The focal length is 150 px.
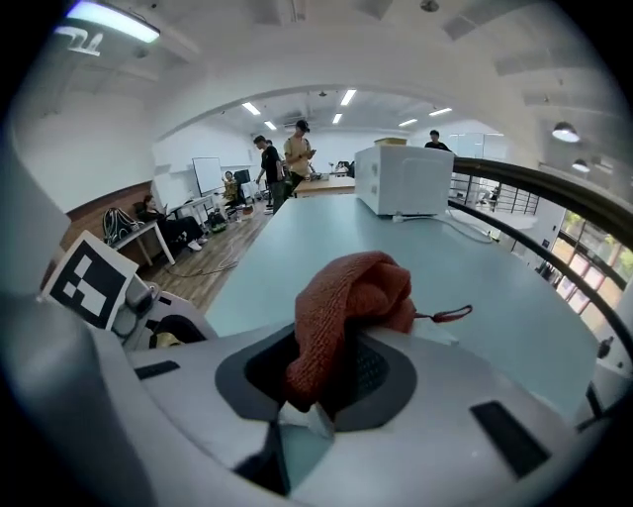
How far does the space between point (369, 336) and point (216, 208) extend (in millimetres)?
4174

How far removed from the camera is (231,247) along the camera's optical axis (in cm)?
225.6

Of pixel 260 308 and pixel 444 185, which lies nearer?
pixel 260 308

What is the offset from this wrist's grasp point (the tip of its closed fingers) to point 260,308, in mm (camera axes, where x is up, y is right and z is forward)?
(-50, -93, 132)

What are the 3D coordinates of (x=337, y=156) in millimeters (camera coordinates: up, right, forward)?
(3531, 734, 5216)

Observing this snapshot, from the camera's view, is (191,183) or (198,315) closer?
(198,315)

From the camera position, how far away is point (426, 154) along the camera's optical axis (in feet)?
1.27

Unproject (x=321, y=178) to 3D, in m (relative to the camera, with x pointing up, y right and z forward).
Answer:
(1.067, 0.050, 2.158)

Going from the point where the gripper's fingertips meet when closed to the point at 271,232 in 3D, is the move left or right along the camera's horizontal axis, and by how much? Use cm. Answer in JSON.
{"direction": "left", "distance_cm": 15.8}

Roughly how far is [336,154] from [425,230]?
5950 mm

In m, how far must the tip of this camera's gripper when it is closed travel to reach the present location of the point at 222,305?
0.23

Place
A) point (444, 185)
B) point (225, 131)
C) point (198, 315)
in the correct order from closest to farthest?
point (198, 315), point (444, 185), point (225, 131)

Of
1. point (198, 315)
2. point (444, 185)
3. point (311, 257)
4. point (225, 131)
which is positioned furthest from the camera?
point (225, 131)

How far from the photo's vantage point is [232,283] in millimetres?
294

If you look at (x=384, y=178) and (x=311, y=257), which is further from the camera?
(x=384, y=178)

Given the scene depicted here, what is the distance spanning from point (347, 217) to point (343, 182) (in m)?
1.19

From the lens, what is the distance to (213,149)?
11.246 feet

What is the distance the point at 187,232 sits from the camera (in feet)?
7.60

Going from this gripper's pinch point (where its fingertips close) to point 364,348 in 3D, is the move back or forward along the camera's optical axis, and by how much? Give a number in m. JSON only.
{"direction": "back", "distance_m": 0.033}

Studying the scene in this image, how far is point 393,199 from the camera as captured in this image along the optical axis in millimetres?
478

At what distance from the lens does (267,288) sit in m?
0.28

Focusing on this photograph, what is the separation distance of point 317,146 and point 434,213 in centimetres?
607.8

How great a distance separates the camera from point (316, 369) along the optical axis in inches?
2.79

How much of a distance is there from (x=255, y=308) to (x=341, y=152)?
20.615 ft

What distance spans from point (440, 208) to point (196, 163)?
474.3cm

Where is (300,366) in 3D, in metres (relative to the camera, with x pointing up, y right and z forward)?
(-0.067, -0.011, 0.072)

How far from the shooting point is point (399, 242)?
383 mm
